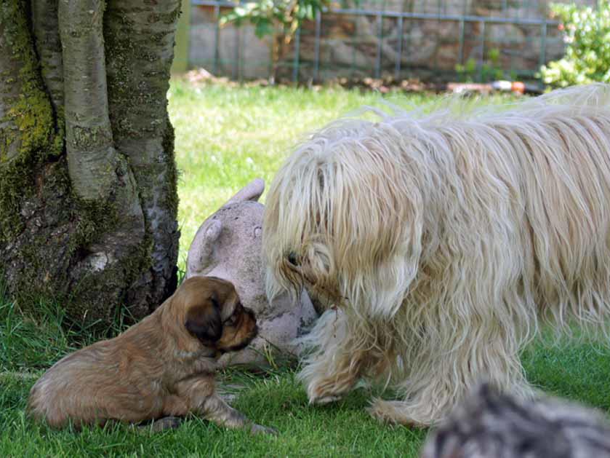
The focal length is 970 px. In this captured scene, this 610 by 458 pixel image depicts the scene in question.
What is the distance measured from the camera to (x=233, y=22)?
1271 cm

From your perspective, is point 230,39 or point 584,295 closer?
point 584,295

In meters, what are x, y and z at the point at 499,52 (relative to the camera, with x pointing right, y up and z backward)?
(2.67, 2.42, -13.25)

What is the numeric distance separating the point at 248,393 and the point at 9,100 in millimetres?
1763

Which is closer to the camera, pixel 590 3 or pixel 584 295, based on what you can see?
pixel 584 295

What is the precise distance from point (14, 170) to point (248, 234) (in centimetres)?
116

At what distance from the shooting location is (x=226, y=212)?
4923mm

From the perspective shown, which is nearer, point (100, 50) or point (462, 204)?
point (462, 204)

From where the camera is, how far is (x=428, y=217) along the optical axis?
3587mm

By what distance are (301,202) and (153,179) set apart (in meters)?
1.48

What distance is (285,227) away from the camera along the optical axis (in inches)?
142

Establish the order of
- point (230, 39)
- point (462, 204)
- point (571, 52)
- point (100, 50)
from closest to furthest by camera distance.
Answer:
point (462, 204), point (100, 50), point (571, 52), point (230, 39)

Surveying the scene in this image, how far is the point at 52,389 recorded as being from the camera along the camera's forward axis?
3.77 metres

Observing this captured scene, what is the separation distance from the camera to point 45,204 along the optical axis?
4594 millimetres

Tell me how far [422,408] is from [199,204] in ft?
11.6

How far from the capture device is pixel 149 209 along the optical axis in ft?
15.8

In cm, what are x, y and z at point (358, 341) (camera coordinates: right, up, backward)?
(22, -48, -409)

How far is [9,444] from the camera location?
11.9 feet

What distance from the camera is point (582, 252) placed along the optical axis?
3.71 metres

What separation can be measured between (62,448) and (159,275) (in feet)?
4.66

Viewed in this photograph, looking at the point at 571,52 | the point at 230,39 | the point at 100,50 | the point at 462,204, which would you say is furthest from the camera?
the point at 230,39

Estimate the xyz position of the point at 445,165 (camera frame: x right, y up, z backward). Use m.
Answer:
(0.53, 0.24, -3.64)

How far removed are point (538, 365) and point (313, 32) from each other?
8726mm
